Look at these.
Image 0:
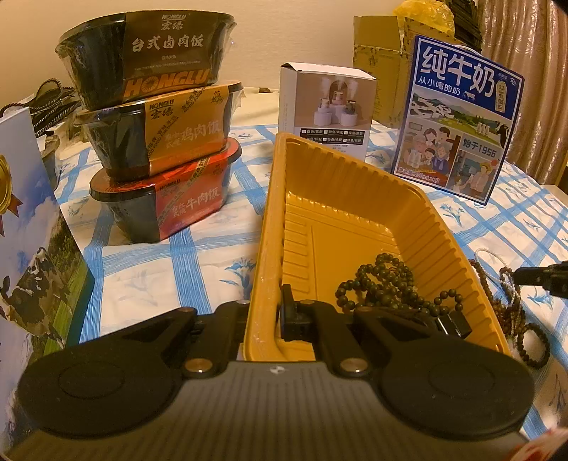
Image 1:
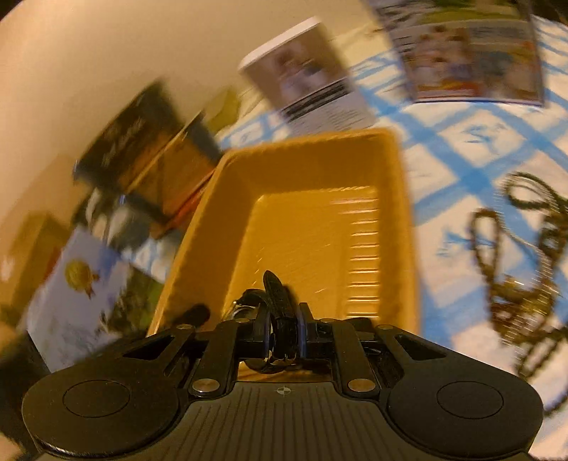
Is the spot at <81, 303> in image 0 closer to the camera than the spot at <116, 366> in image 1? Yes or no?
no
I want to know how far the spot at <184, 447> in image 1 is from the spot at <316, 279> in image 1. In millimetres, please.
232 millimeters
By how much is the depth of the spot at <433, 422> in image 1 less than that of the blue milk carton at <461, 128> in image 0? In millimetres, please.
330 millimeters
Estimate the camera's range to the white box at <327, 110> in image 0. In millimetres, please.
370 millimeters
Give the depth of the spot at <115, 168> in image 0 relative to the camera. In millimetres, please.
241 millimeters
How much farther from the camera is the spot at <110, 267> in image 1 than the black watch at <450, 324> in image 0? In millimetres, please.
179 millimeters
